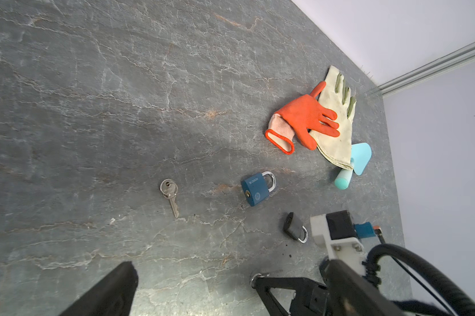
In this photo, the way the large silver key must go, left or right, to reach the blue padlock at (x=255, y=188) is right.
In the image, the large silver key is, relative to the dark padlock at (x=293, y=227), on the left.
